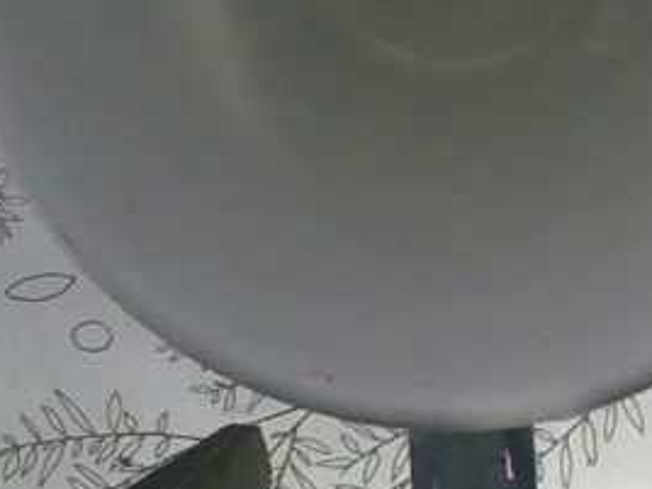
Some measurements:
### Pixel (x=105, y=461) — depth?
7.4 in

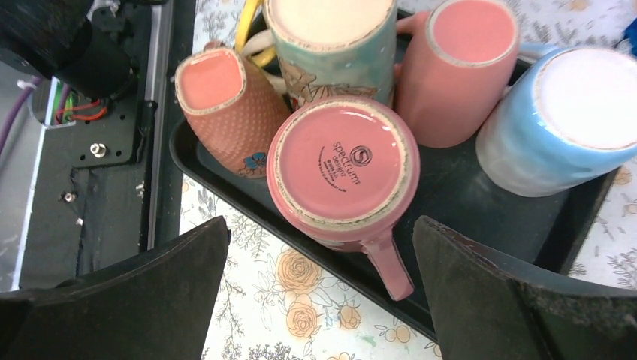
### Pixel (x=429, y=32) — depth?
8.1 in

